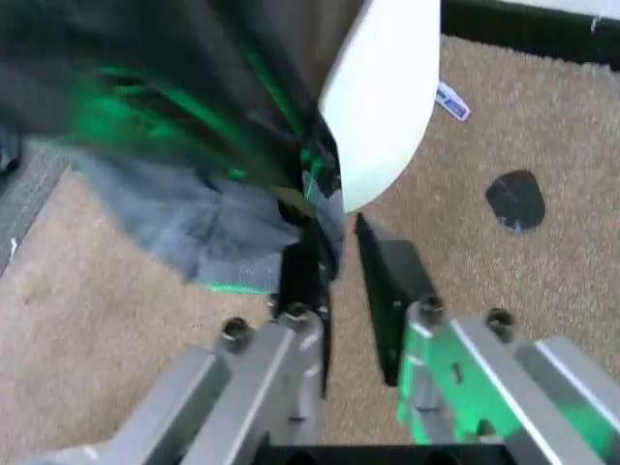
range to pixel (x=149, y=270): 483 millimetres
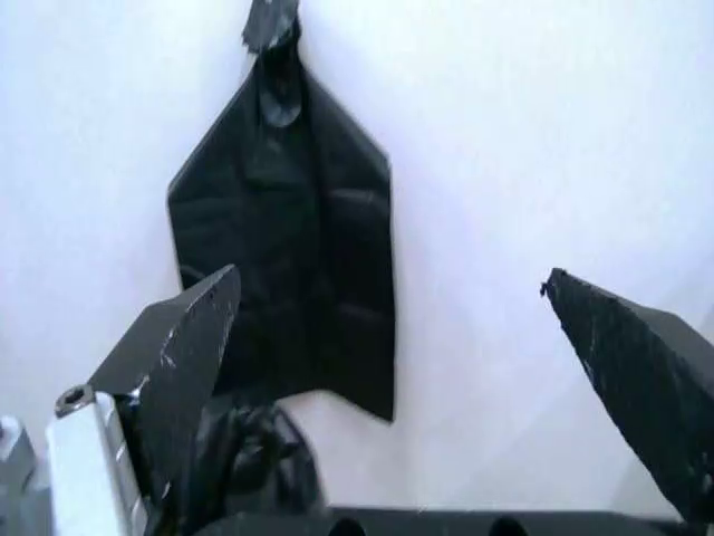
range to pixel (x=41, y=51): 501 millimetres
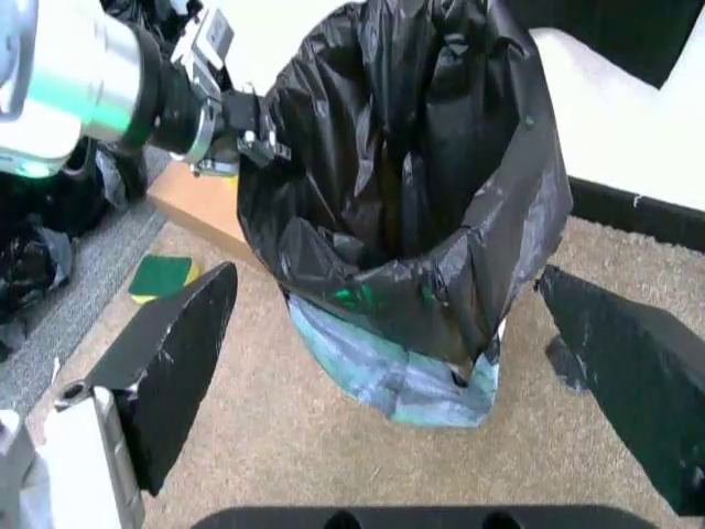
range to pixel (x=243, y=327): 587 millimetres
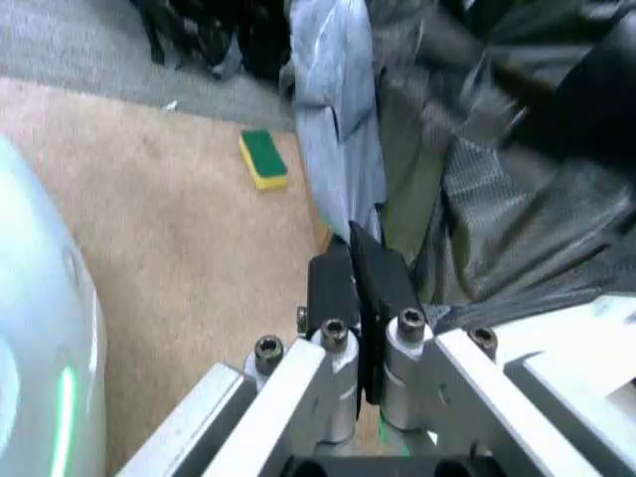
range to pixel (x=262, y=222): 606 millimetres
